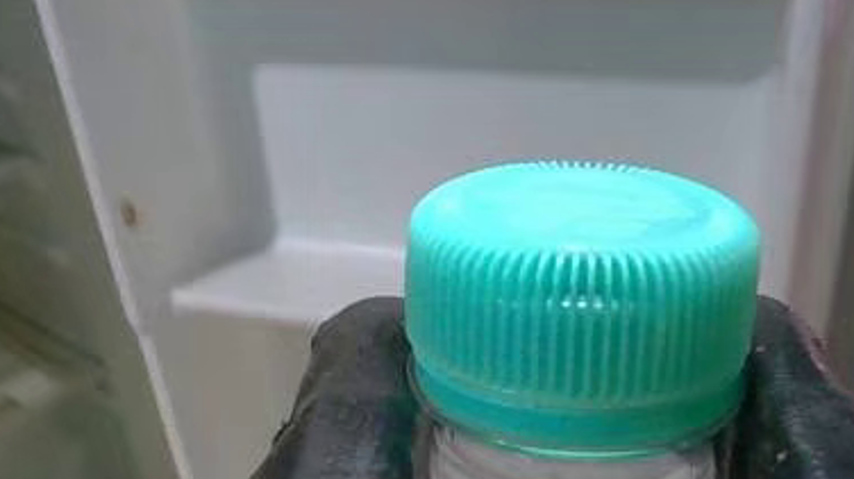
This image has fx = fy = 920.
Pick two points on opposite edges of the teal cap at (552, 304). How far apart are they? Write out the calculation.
Actual size ≈ 2.8 cm
Endpoints: (407, 299), (752, 313)
Apparent size = √((752 - 407)² + (313 - 299)²) = 345 px
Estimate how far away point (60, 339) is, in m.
0.76
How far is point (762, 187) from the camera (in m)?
0.40
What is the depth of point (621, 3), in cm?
39.3
